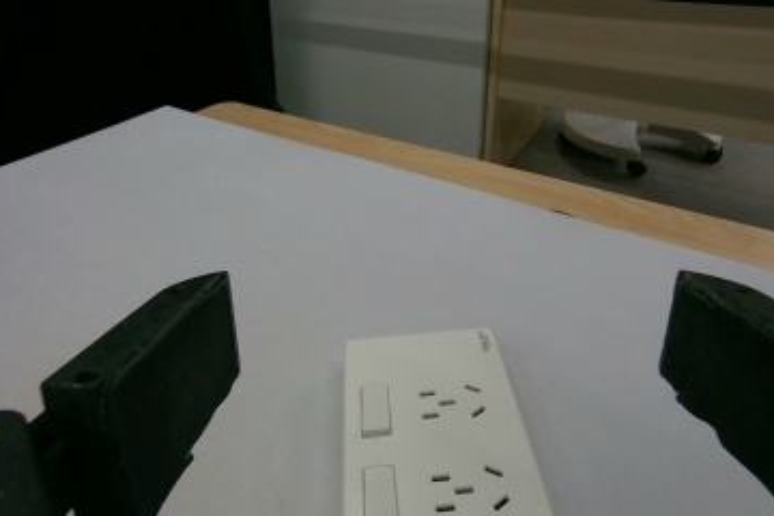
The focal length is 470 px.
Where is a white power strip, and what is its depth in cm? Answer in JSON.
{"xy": [437, 450], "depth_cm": 21.0}
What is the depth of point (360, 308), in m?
0.319
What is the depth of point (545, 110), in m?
2.026
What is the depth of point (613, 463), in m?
0.228
